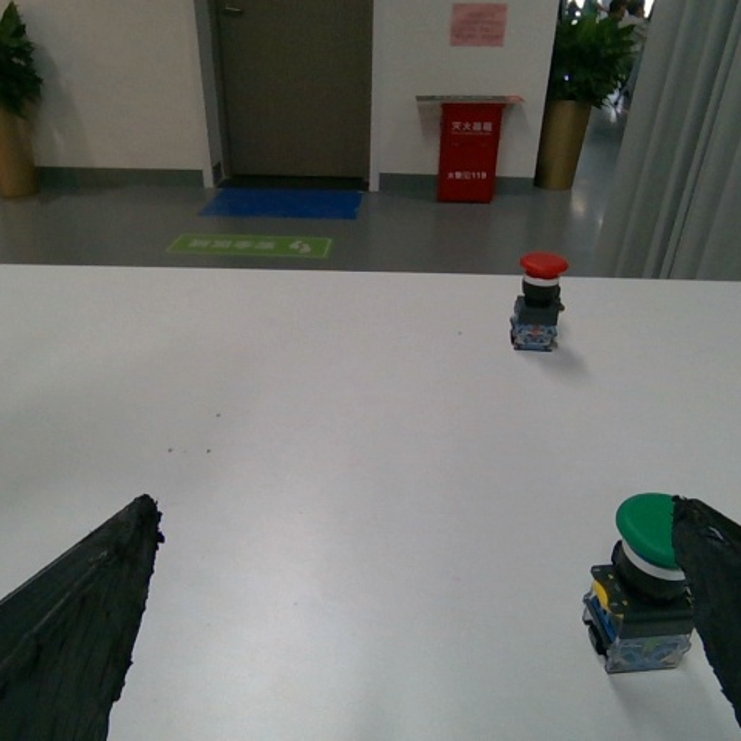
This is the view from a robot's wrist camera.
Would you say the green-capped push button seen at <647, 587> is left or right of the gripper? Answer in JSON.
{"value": "right"}
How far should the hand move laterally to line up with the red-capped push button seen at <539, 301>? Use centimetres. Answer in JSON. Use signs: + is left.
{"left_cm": -13.8}
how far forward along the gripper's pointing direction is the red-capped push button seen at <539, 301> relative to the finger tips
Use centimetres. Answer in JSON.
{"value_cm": 38.1}
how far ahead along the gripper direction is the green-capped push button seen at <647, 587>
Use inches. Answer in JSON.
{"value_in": 3.5}
